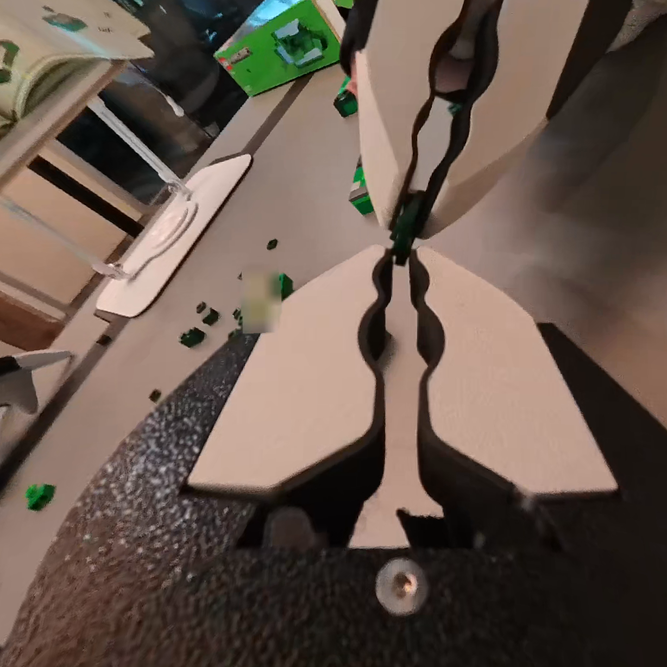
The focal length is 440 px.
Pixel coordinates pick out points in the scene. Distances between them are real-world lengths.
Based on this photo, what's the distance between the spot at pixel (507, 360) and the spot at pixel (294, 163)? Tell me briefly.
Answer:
About 39.5 cm, straight-line.
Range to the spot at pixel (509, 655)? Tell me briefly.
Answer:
It's 4.6 cm away.
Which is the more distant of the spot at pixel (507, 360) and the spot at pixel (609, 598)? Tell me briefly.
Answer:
The spot at pixel (507, 360) is further away.
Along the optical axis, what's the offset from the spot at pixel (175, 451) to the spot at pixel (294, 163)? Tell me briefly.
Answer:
The spot at pixel (294, 163) is farther by 35.4 cm.
